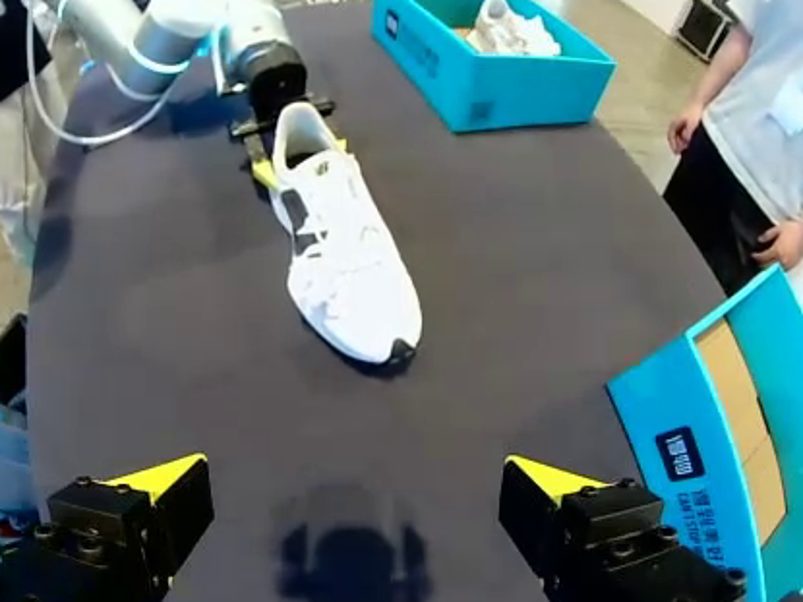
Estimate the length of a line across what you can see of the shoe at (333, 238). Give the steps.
Physical size ≈ 9.4 cm
Endpoints: (292, 258), (379, 217)
Size in the image = sqrt((379 - 292)^2 + (258 - 217)^2) = 96 px
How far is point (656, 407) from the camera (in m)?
0.32
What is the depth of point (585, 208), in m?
0.51
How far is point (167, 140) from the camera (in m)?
0.54
